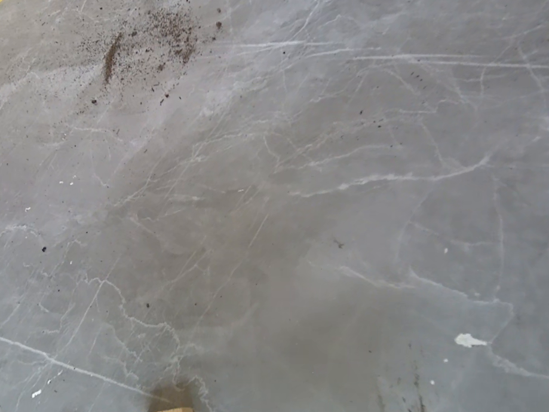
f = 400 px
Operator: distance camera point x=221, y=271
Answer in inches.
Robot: about 8.1 in
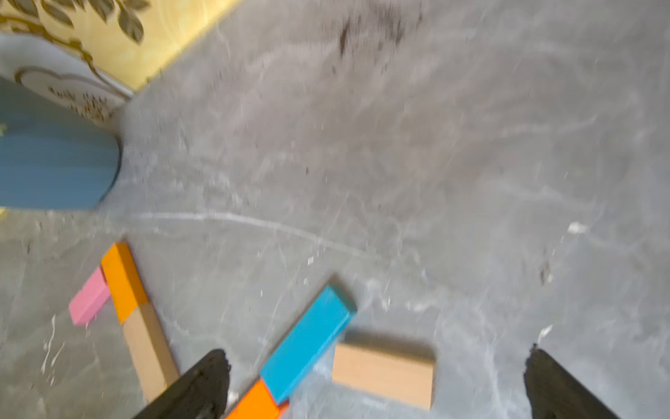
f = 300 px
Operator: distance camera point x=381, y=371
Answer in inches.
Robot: about 8.6 in
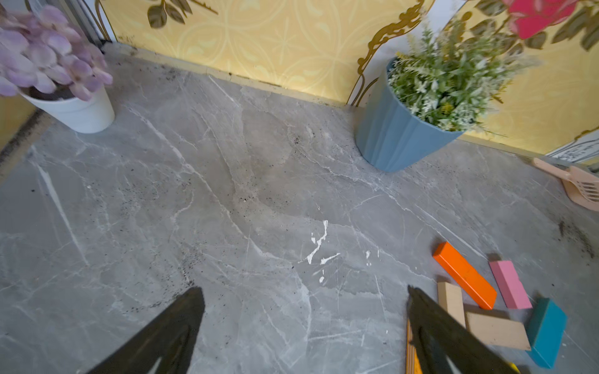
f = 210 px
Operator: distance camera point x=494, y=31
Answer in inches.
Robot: about 12.5 in
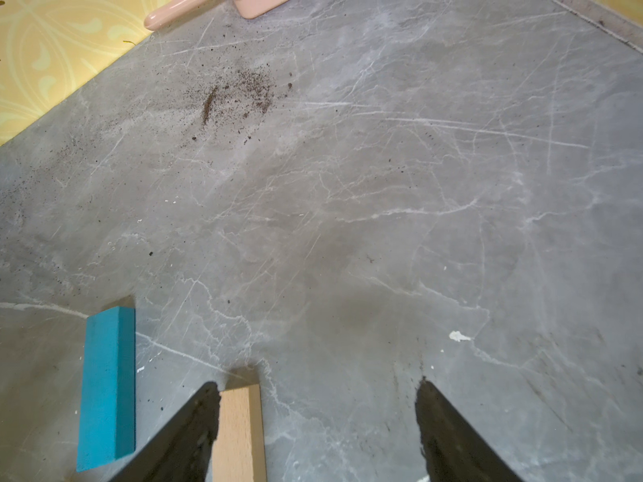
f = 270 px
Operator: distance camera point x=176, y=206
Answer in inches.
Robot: about 9.0 in
